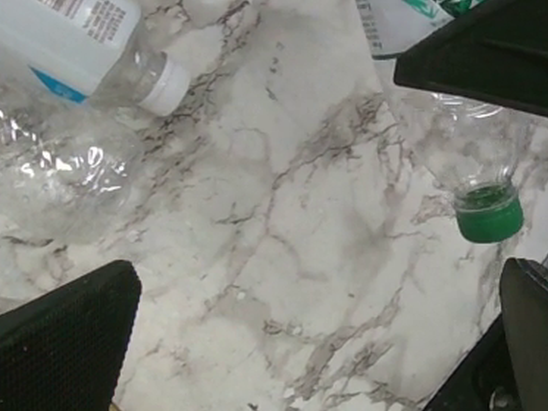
Which of pixel (9, 13) and pixel (204, 251) is the camera farther from?
A: pixel (9, 13)
B: pixel (204, 251)
B: pixel (204, 251)
Which of pixel (197, 165) and pixel (118, 33) is the camera farther from?
A: pixel (197, 165)
B: pixel (118, 33)
A: pixel (197, 165)
Which of pixel (397, 71) and pixel (153, 100) is the camera farther from?
A: pixel (153, 100)
B: pixel (397, 71)
A: pixel (153, 100)
How far away does pixel (481, 375) sit from the point where this was shot?
A: 9.7 inches
B: 19.2 inches
B: 19.2 inches
how far is pixel (118, 33) from pixel (204, 251) in real life
A: 5.3 inches
B: 1.1 inches
C: 11.4 inches
D: 2.4 inches
A: 5.3 inches
